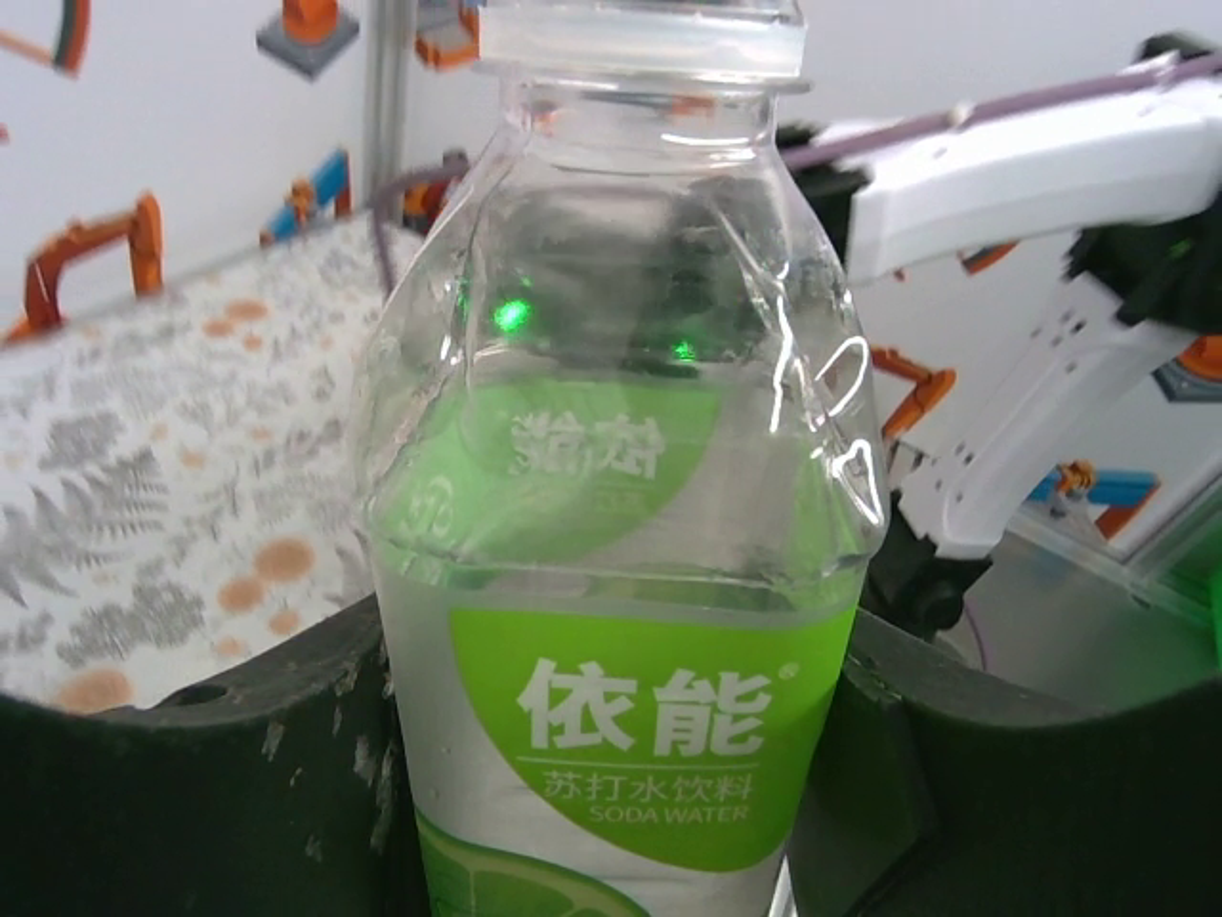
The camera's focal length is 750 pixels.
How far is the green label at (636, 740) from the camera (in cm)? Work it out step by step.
Physical span ≈ 3.5 cm
Edge pixels: (492, 739), (814, 742)
Apparent span = √((814 - 492)² + (742 - 739)²) = 322 px
Distance = focal length · physical span / apparent span = 750 · 3.5 / 322 = 8.2 cm
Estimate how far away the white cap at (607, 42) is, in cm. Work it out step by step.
Physical span ≈ 3.2 cm
Edge pixels: (480, 42), (802, 42)
Apparent span = 802 - 480 = 322 px
Distance = focal length · physical span / apparent span = 750 · 3.2 / 322 = 7.5 cm
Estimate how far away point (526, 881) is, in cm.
8.6
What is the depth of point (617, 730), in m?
0.075
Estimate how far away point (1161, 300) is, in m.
0.364
